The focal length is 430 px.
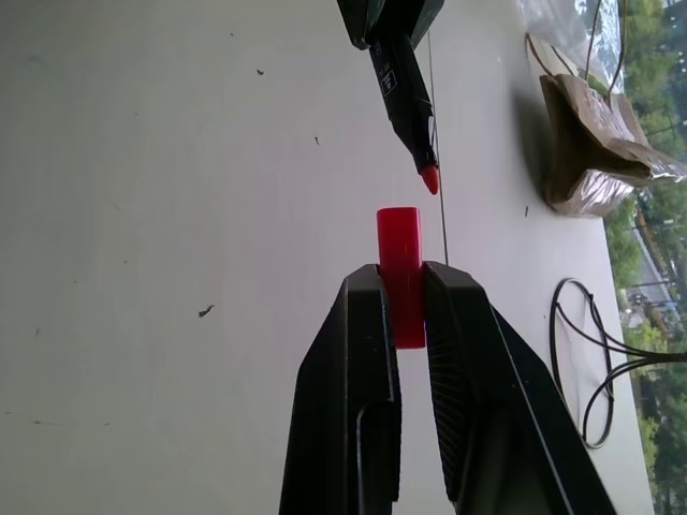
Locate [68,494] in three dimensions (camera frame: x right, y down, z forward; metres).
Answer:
(-0.077, 0.068, 0.120)

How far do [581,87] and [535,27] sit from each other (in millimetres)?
155

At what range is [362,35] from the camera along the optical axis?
0.434ft

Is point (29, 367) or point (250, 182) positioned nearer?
point (29, 367)

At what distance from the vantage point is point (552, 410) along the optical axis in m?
0.061

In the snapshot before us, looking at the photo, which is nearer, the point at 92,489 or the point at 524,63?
the point at 92,489

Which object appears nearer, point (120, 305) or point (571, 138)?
point (120, 305)

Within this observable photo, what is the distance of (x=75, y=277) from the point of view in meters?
0.133

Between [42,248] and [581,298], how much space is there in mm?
514

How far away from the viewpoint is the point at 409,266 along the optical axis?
0.325ft

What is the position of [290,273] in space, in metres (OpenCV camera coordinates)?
(-0.022, 0.007, 0.198)

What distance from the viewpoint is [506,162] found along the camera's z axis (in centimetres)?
41.0

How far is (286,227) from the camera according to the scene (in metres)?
0.202

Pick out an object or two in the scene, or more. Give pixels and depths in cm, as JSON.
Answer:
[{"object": "marker", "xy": [403, 91], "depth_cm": 12.2}, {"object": "cap", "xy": [398, 240], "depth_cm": 10.1}]

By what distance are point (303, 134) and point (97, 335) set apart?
0.140m

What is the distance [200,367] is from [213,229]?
0.181 feet

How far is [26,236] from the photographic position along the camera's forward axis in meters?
0.126

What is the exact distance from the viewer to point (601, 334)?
502 mm
